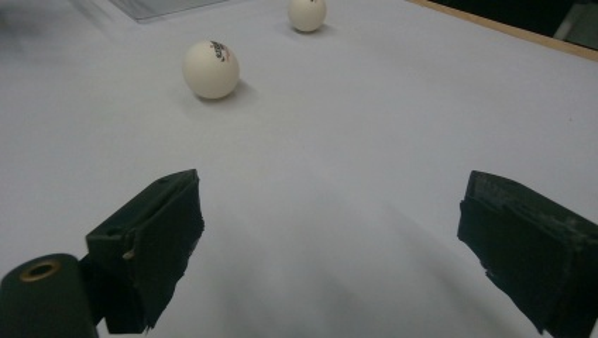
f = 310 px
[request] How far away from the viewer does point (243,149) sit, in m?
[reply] around 0.191 m
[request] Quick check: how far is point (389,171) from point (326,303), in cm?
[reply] around 8.9 cm
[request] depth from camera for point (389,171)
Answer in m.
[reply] around 0.182 m
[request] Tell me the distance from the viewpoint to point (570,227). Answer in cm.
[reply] around 6.0 cm
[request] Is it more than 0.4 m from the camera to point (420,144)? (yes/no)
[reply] no
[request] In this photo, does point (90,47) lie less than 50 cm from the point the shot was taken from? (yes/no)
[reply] yes
